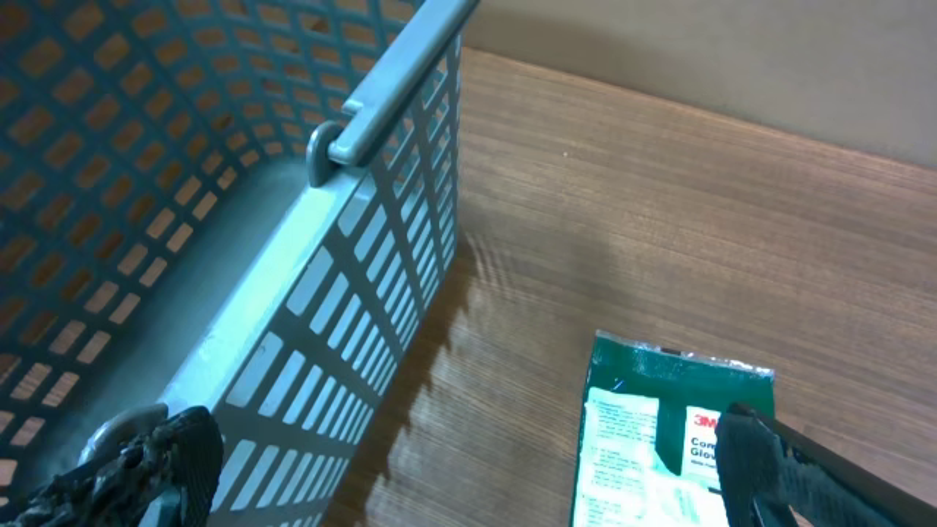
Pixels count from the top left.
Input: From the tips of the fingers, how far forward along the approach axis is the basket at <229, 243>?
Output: Approximately 13 in
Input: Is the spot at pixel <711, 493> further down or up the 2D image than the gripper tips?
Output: Down
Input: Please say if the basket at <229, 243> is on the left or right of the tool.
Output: Left
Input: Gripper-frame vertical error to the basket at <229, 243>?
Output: Down by 4 in
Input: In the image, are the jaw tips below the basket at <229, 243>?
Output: Yes
